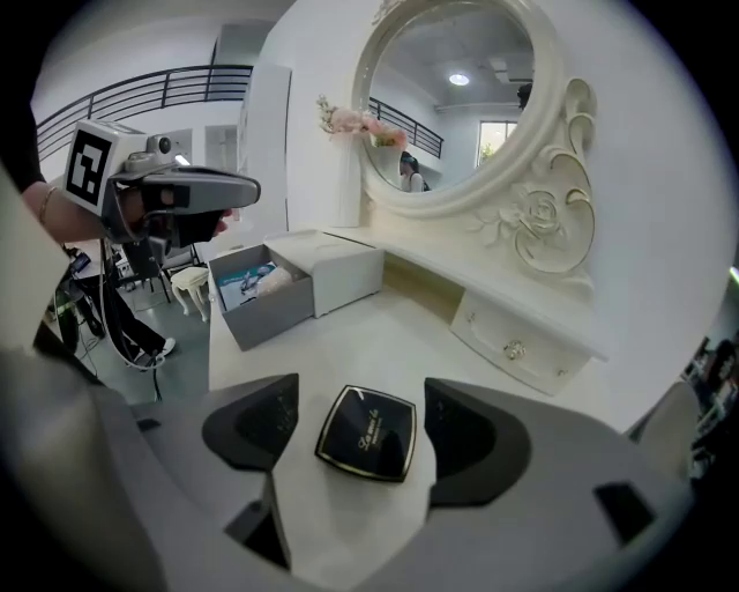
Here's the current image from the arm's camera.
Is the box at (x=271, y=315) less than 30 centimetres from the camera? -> Yes.
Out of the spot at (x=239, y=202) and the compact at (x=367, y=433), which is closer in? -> The compact at (x=367, y=433).
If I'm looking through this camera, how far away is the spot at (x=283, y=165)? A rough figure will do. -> Approx. 93 centimetres.
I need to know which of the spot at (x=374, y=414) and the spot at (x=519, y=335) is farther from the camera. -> The spot at (x=519, y=335).
